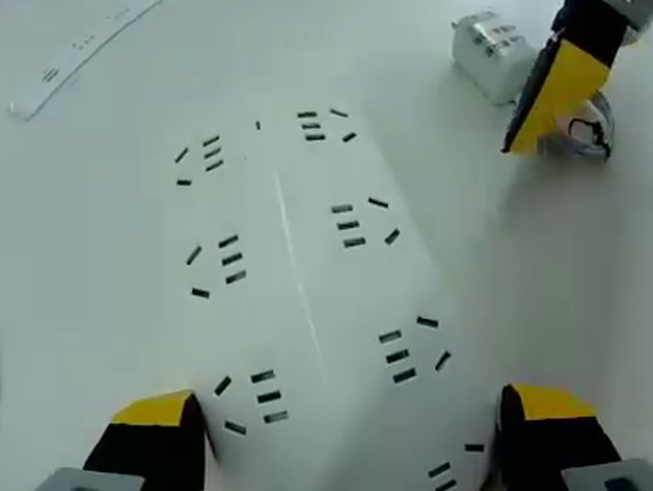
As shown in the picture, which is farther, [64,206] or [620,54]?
[620,54]

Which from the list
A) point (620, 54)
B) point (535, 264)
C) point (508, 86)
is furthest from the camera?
point (620, 54)

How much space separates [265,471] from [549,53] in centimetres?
16.4

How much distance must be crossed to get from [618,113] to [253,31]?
282 mm

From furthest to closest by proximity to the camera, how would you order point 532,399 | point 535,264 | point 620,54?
point 620,54 → point 535,264 → point 532,399

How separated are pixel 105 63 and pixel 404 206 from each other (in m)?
0.249

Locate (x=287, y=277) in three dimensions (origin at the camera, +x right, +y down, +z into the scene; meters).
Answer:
(-0.012, 0.010, 0.111)

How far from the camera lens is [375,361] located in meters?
0.102

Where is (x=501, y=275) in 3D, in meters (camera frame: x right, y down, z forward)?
(0.078, 0.014, 0.145)

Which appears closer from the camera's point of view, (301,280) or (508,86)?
(301,280)

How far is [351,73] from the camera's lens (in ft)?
0.637

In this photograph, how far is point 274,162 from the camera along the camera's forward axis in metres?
0.130

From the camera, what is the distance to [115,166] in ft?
0.558

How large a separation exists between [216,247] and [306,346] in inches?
1.78

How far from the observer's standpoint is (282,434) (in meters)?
0.094

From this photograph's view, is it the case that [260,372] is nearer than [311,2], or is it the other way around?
[260,372]

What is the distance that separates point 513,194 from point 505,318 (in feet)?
0.211

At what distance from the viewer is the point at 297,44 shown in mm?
206

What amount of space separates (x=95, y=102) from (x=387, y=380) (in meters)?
0.241

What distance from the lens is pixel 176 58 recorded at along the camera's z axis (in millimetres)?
205

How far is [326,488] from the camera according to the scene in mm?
86

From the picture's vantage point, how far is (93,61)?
212mm

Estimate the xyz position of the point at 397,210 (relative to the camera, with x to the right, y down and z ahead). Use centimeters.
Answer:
(2.6, -1.3, 12.8)
